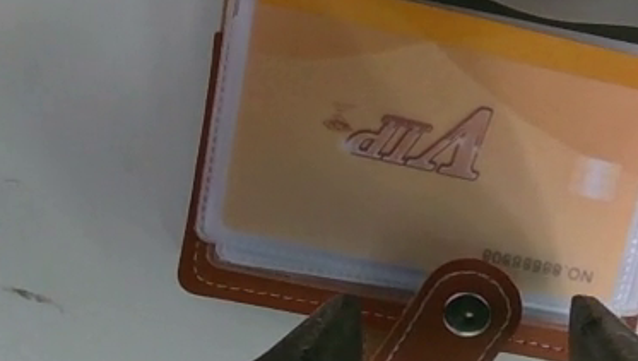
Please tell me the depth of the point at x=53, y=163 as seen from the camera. ~7 inches.
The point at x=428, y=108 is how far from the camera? ~6 inches.
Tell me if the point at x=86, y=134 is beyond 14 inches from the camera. Nope.
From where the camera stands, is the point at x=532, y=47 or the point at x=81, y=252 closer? The point at x=532, y=47.
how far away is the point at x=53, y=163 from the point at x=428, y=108 ~3 inches.
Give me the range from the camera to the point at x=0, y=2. ~7 inches.
